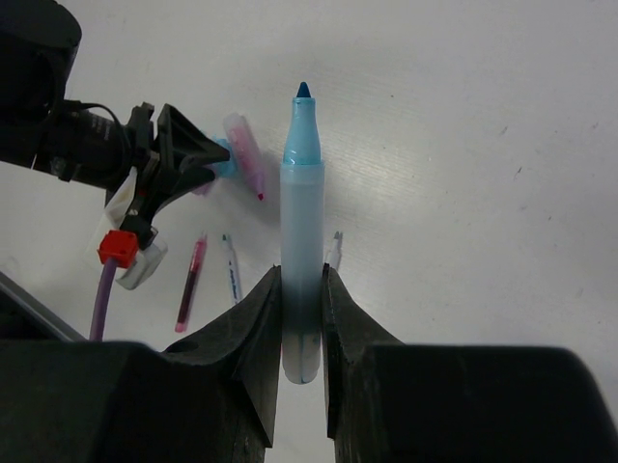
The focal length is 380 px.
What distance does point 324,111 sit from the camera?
1.249 feet

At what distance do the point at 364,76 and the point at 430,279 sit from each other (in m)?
0.201

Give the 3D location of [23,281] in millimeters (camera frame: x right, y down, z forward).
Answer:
(-467, 82, 598)

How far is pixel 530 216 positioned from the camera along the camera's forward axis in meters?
0.299

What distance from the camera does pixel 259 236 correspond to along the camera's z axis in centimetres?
40.7

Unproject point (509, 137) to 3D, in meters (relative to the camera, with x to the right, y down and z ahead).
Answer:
(0.158, -0.075, 0.308)

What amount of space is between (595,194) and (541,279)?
2.93 inches

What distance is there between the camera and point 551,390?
3.2 cm

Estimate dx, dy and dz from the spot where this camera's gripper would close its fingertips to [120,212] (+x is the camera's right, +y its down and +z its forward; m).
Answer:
(-0.138, -0.031, 0.126)

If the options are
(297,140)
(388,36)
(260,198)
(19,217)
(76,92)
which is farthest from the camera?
(19,217)

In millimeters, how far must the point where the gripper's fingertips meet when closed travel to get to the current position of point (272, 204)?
260

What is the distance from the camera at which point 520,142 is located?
0.998ft

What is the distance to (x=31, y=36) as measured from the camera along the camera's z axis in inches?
8.49

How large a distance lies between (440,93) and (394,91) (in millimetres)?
42

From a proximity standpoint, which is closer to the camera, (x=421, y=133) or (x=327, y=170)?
(x=421, y=133)

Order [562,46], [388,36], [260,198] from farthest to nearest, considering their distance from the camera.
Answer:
[260,198] → [388,36] → [562,46]

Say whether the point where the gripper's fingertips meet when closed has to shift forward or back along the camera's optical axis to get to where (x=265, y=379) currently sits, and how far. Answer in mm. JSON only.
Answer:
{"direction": "back", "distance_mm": 56}

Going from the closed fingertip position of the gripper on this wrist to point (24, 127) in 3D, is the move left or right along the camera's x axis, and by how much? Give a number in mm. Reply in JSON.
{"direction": "left", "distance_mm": 195}

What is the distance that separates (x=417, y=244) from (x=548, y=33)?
199 mm

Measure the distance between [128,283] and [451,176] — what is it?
0.270 meters

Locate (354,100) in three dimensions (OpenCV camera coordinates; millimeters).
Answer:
(37, -125, 367)

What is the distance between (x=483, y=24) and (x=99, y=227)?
1.131 ft

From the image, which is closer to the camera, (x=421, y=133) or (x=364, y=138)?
(x=421, y=133)

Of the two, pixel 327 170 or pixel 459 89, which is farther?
pixel 327 170

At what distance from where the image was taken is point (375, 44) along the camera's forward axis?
0.361m

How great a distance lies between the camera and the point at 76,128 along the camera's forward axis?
0.924 ft

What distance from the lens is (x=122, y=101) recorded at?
1.680 ft
